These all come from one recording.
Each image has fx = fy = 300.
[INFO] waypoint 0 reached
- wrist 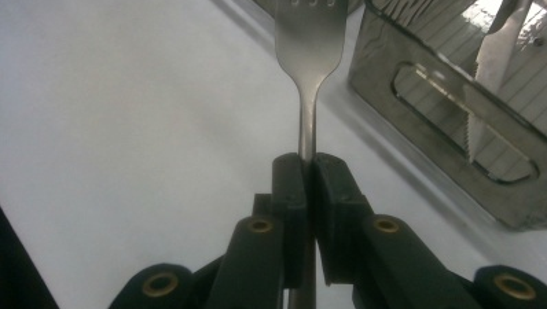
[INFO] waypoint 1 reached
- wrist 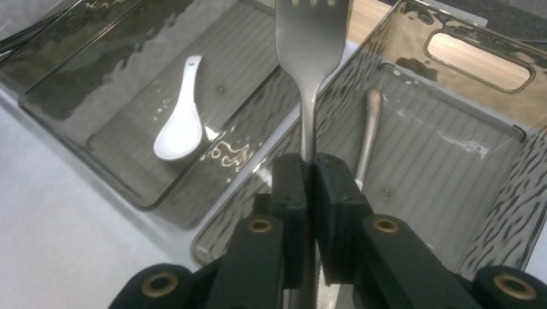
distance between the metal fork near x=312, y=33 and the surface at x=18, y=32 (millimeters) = 445
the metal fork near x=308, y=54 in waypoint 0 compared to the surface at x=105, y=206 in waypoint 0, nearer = metal fork near x=308, y=54 in waypoint 0
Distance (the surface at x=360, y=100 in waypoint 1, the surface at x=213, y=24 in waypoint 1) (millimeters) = 196
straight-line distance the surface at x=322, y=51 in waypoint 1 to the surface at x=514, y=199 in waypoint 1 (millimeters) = 208
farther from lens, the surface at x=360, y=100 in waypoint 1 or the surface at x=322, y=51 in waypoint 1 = surface at x=360, y=100 in waypoint 1
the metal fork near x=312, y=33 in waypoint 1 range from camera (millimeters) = 91
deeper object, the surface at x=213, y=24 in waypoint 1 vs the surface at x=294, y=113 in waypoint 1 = surface at x=213, y=24 in waypoint 1
